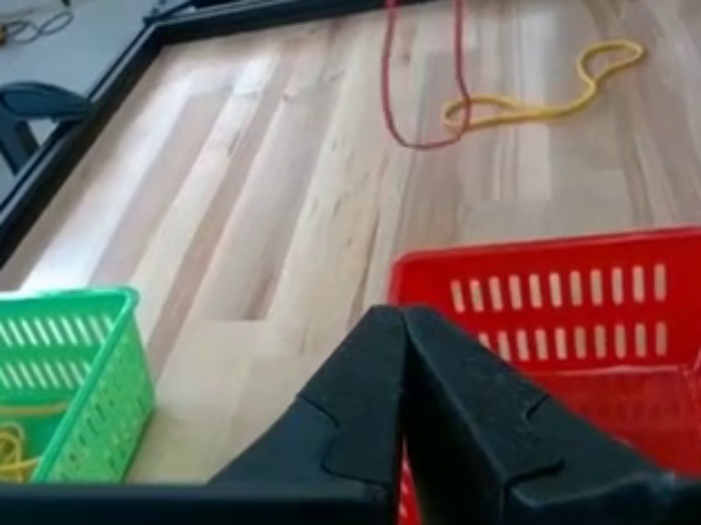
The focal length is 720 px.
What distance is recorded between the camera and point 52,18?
3.546 metres

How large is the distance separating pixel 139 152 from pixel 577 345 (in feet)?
1.106

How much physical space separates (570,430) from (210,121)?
46.5 centimetres

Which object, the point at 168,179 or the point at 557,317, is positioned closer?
the point at 557,317

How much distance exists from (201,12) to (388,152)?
0.293 metres

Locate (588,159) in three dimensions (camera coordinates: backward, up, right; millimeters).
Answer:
(-371, 54, 123)

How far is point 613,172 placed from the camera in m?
0.359

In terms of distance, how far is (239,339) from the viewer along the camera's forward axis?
33.7 cm

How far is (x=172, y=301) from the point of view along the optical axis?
1.206ft

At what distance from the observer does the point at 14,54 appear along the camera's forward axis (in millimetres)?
3331

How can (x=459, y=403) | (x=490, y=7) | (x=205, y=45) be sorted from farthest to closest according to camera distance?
(x=205, y=45)
(x=490, y=7)
(x=459, y=403)

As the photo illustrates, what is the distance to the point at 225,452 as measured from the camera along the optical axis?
0.959 ft

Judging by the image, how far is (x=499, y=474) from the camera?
0.062m

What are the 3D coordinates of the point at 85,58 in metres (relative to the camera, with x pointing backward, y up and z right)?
(-3.081, 0.891, -1.158)

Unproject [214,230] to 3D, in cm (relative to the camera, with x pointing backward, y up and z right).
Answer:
(-40.5, 1.9, -7.6)

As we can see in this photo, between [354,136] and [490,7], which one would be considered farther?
[490,7]

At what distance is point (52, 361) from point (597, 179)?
271 millimetres

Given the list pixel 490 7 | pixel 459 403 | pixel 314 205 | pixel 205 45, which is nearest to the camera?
pixel 459 403

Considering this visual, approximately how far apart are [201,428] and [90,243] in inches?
6.82

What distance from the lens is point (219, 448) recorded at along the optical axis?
0.964 feet

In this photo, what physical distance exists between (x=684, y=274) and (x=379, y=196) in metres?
0.180

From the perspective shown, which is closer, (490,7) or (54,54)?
(490,7)

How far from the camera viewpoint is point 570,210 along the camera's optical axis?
1.140 ft
